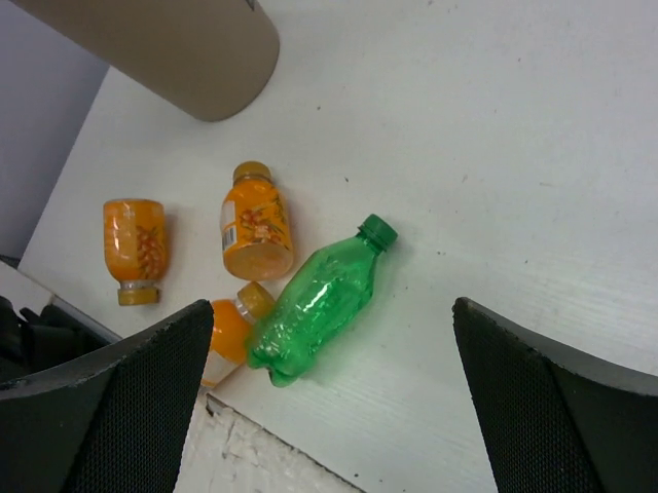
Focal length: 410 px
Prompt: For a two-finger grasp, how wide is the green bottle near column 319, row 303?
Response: 5.9 centimeters

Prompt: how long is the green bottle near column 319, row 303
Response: 15.3 centimeters

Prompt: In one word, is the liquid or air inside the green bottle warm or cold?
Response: Unknown

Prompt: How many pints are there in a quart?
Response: Two pints

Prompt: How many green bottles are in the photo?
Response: There is one green bottle.

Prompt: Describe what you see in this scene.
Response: Several small plastic bottles lie on a pale, flat surface, most of them orange and one of them green. A brownish-grey object sticks in from the top left, and the dark jaws of a gripper reach in from the bottom corners.

